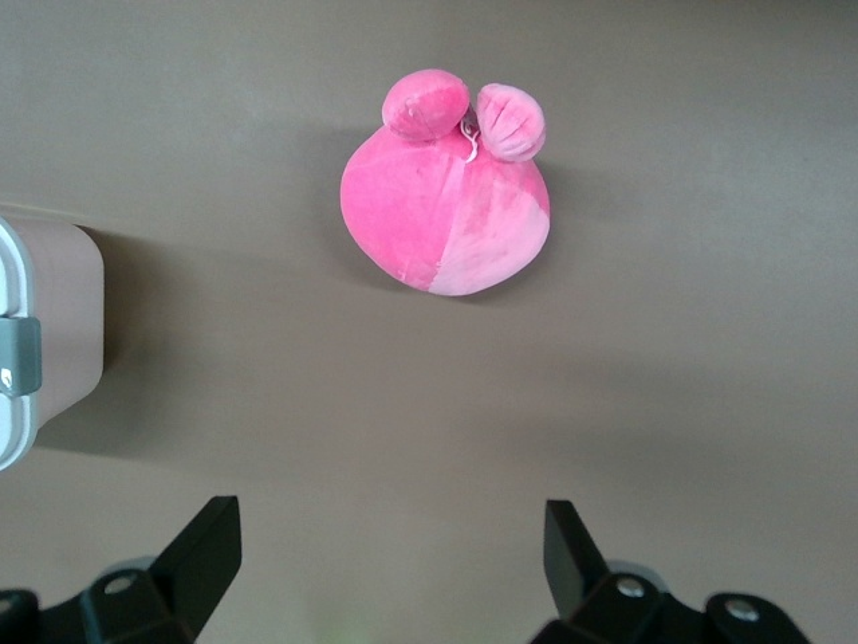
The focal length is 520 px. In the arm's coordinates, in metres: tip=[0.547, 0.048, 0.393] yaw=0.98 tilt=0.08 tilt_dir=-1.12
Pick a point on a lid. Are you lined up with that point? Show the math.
Lid: pixel (19, 325)
Spot straight below the gripper: (432, 313)
Offset right in the picture: about -0.325 m
Offset up in the picture: about 0.017 m (measured parallel to the ground, though from here the point appears below the landing spot)
Picture right, in the arm's axes = (cos(yaw), sin(yaw)) = (cos(0.98), sin(0.98)) = (0.557, 0.830)
Picture up, in the arm's axes = (-sin(yaw), cos(yaw)) = (-0.830, 0.557)
Move = offset right * picture right + offset up * picture up = -0.325 * (0.557, 0.830) + 0.017 * (-0.830, 0.557) = (-0.195, -0.260) m
Goal = tip + move = (0.547, 0.048) + (-0.195, -0.260) = (0.352, -0.212) m
Length of the move = sqrt((-0.195)^2 + (-0.260)^2) = 0.325 m
Lined up (within 0.02 m)? 0.325 >= 0.02, so no
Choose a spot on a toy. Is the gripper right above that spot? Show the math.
Toy: pixel (445, 193)
Spot straight below the gripper: (432, 313)
Offset right in the picture: about 0.015 m
Offset up in the picture: about 0.114 m
Picture right, in the arm's axes = (cos(yaw), sin(yaw)) = (cos(0.98), sin(0.98)) = (0.557, 0.830)
Picture up, in the arm's axes = (-sin(yaw), cos(yaw)) = (-0.830, 0.557)
Move = offset right * picture right + offset up * picture up = 0.015 * (0.557, 0.830) + 0.114 * (-0.830, 0.557) = (-0.086, 0.076) m
Goal = tip + move = (0.547, 0.048) + (-0.086, 0.076) = (0.461, 0.124) m
Length of the move = sqrt((-0.086)^2 + 0.076^2) = 0.115 m
Lined up (within 0.02 m)? 0.115 >= 0.02, so no
